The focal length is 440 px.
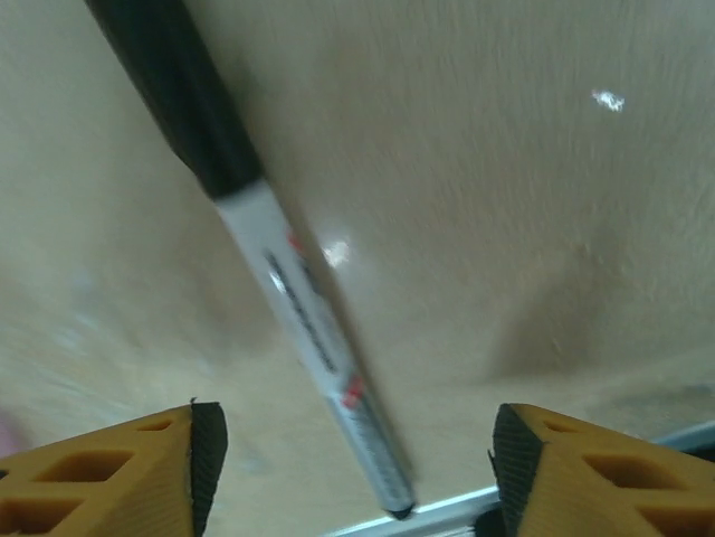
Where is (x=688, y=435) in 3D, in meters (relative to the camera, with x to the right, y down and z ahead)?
(0.082, 0.042, 0.108)

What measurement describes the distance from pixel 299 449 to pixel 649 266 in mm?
96

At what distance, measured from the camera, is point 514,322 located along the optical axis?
3.60 inches

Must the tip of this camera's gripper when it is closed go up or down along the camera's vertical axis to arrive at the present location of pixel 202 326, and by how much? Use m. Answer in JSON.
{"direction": "up", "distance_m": 0.020}

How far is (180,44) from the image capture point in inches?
2.56

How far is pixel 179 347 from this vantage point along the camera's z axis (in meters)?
0.10

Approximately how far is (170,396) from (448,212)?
3.41 inches

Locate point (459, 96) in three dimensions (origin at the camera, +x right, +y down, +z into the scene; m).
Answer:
(0.016, -0.026, 0.069)

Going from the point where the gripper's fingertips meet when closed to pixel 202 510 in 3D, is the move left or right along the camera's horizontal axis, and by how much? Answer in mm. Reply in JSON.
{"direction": "left", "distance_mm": 31}

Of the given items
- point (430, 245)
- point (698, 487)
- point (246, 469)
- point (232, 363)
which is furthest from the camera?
point (246, 469)

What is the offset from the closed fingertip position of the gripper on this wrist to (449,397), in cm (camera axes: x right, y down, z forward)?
(2.2, -0.2, 1.2)

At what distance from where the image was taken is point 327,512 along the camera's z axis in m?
0.14

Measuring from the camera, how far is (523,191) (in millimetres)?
76

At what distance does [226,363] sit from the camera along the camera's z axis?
10.7 cm

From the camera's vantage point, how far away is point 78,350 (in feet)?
0.36

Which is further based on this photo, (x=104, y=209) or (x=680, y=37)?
(x=104, y=209)

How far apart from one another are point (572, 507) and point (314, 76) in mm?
75

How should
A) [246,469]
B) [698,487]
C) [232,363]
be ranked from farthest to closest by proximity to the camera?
[246,469] > [232,363] > [698,487]

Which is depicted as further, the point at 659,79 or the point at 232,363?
the point at 232,363

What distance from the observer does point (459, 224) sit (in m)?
0.08

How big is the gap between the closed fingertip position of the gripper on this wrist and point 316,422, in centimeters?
2.5

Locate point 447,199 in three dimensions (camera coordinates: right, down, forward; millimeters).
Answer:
(16, -12, 78)

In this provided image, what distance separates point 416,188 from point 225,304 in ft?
0.16

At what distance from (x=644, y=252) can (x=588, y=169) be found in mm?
22

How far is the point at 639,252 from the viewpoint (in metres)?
0.08

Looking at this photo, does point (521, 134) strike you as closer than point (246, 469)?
Yes
